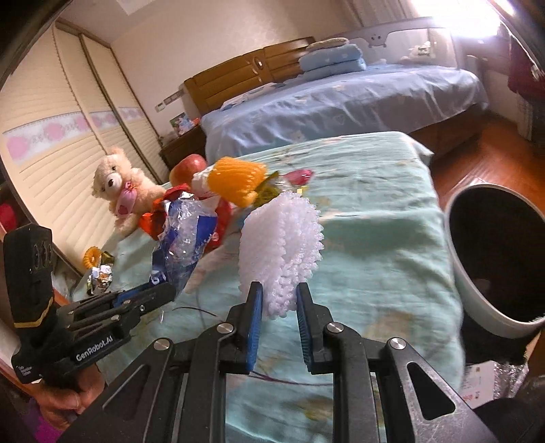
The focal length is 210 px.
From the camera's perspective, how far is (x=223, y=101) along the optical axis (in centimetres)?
200.1

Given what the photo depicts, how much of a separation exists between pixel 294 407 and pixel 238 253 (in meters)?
0.171

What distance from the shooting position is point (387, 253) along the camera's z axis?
16.3 centimetres

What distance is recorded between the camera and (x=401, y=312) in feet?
0.401

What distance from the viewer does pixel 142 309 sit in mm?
134

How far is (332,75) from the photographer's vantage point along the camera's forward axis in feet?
4.201

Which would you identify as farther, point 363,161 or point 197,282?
point 363,161

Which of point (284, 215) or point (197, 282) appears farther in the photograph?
point (197, 282)

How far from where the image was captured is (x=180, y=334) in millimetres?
183

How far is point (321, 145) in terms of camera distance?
0.356 meters

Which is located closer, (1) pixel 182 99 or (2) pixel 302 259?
(2) pixel 302 259

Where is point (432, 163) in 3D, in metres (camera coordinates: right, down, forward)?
(0.875, -0.395, 0.888)

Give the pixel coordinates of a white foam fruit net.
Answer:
[281, 252]

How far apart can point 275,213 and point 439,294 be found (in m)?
0.132

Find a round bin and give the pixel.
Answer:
(501, 259)

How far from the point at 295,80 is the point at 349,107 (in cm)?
170.3

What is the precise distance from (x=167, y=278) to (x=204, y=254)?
9.5 centimetres

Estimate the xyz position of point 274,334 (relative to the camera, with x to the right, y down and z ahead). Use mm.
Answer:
(-2, 79, 153)

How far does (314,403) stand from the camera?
0.335 feet
